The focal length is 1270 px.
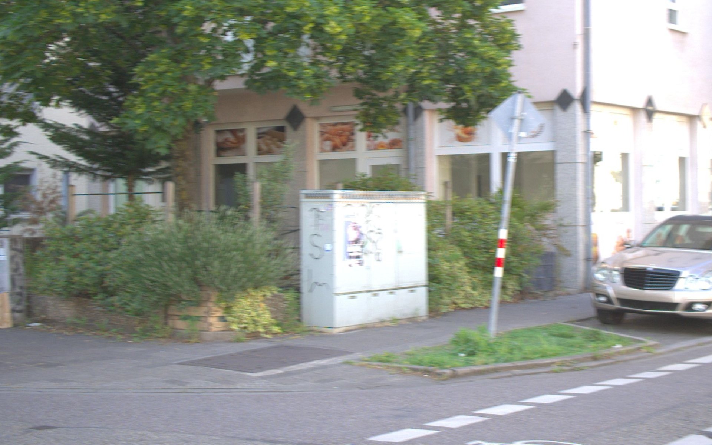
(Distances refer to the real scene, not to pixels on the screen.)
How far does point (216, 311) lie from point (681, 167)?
14160 mm

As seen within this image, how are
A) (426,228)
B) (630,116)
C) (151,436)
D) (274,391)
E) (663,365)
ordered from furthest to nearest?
(630,116)
(426,228)
(663,365)
(274,391)
(151,436)

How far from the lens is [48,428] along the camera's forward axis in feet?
29.6

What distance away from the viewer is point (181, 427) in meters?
9.00

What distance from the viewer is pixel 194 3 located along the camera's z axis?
15607 millimetres

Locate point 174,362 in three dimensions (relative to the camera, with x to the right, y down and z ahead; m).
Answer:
(-1.76, 1.42, 12.51)

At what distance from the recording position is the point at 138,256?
573 inches

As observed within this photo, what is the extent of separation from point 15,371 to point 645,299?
7.43m

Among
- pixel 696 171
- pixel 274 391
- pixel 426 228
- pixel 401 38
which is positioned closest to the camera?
pixel 274 391

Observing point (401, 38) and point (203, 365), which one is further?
point (401, 38)

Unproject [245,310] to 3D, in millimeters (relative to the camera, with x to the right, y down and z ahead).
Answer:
(-1208, 1029, 14163)

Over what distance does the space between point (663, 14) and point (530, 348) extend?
12012mm

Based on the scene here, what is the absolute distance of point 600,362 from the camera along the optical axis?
1274 centimetres

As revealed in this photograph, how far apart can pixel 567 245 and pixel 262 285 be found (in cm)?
715

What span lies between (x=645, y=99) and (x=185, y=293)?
11716mm

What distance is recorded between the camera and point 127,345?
46.7 ft

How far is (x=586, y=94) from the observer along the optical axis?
21.0m

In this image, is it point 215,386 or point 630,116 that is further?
point 630,116

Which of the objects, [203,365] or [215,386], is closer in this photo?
[215,386]

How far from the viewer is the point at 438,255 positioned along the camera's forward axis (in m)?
16.9

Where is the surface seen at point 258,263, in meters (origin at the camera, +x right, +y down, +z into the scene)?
(-1.05, 0.50, 14.04)

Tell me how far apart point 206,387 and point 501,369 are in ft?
9.13

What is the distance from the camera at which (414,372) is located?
11992 millimetres
